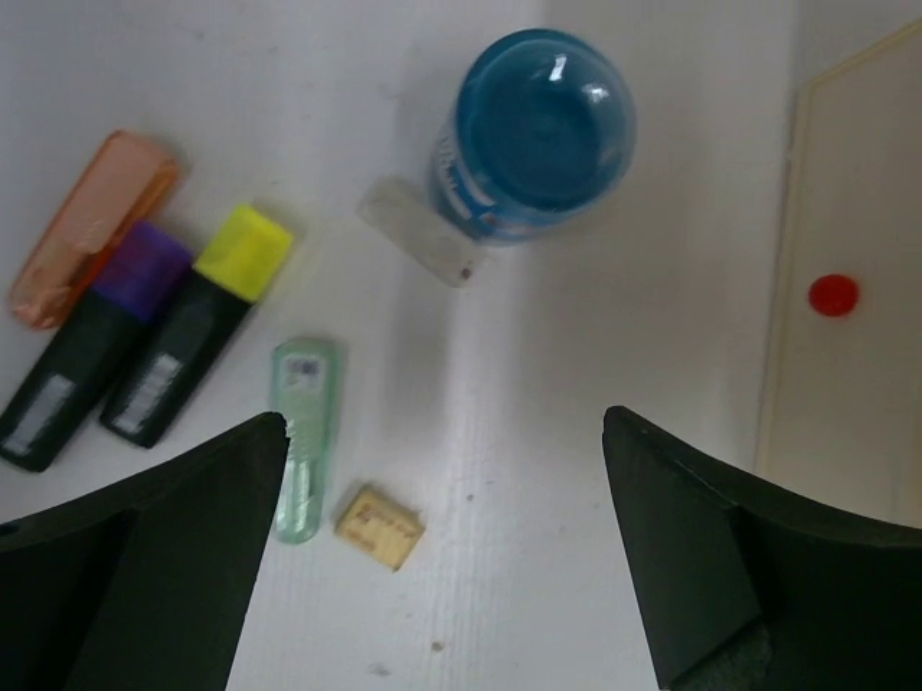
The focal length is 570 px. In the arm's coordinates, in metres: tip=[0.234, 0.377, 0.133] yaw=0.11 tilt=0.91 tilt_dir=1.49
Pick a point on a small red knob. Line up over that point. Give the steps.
Small red knob: pixel (833, 294)
Where the gripper would land: (395, 396)
Gap right in the picture: about 0.187 m
Gap up in the picture: about 0.043 m
Picture right, in the arm's axes = (cos(yaw), sin(yaw)) = (cos(0.11), sin(0.11)) = (0.994, 0.110)
Picture up, in the arm's axes = (-sin(yaw), cos(yaw)) = (-0.110, 0.994)
Move = gap right * picture right + gap up * picture up = 0.187 * (0.994, 0.110) + 0.043 * (-0.110, 0.994) = (0.181, 0.063) m
Goal = tip + move = (0.234, 0.377) + (0.181, 0.063) = (0.415, 0.440) m
Distance to move = sqrt(0.181^2 + 0.063^2) = 0.192 m
Already lined up (within 0.02 m)? 0.192 >= 0.02, so no
